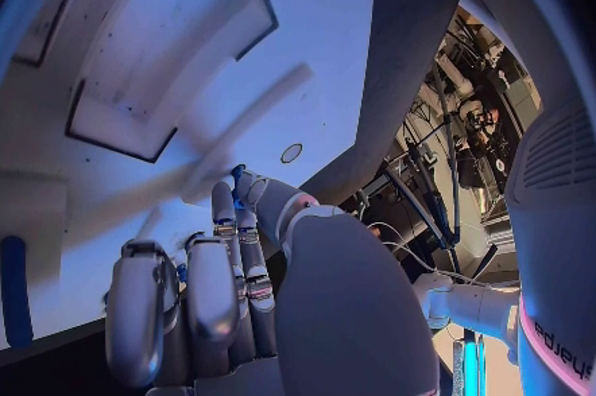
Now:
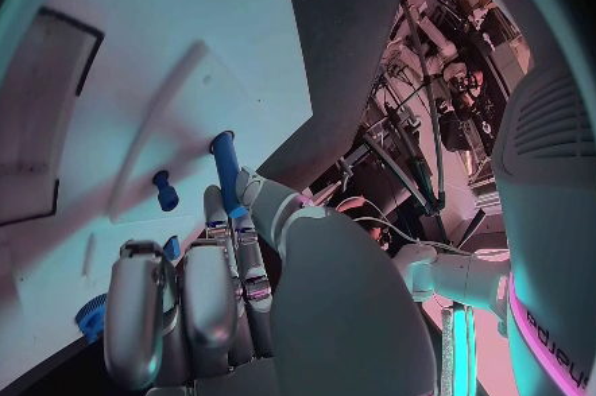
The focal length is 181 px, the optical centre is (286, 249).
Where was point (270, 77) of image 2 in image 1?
[336, 106]
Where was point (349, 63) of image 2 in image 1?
[390, 103]
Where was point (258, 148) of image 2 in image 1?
[308, 166]
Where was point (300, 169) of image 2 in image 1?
[330, 193]
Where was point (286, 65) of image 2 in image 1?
[349, 98]
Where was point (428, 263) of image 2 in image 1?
[444, 290]
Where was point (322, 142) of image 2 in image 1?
[354, 170]
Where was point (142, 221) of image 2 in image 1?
[203, 210]
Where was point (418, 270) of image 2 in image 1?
[435, 297]
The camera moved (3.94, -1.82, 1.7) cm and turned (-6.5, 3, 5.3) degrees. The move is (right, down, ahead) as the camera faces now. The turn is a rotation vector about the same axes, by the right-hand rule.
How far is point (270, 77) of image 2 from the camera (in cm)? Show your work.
Same point in image 1: (336, 106)
Lens distortion: too large to triangulate
Estimated depth ≈ 11.1 cm
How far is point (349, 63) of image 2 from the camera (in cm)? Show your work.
Same point in image 1: (390, 103)
Lens distortion: too large to triangulate
Estimated depth ≈ 15.2 cm
